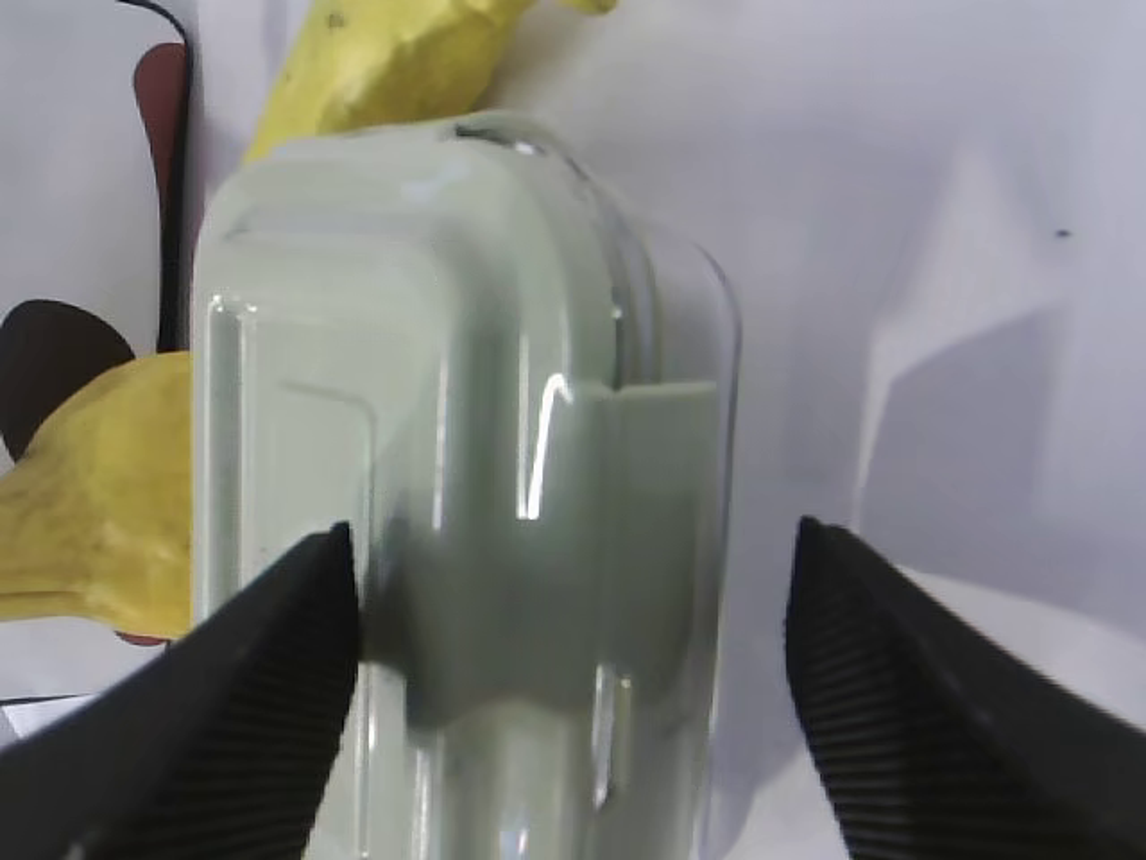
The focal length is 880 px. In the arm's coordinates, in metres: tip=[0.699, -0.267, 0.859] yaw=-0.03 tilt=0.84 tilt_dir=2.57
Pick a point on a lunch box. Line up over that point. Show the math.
Lunch box: pixel (466, 450)
Where the gripper would land: (568, 582)
Offset right in the image ≈ 0.003 m
Offset up in the image ≈ 0.020 m
Image right, in the arm's axes = (cos(yaw), sin(yaw)) = (cos(-0.03), sin(-0.03)) = (1.000, -0.030)
Image up, in the arm's axes = (-sin(yaw), cos(yaw)) = (0.030, 1.000)
Move = offset right × image right + offset up × image up = 0.003 × (1.000, -0.030) + 0.020 × (0.030, 1.000) = (0.004, 0.020) m
Target = tip + move = (0.699, -0.267) + (0.004, 0.020) = (0.703, -0.247) m
Length of the move = √(0.004² + 0.020²) = 0.02040 m
Lined up before the move (within 0.02 m)? 0.02040 ≥ 0.02, so no
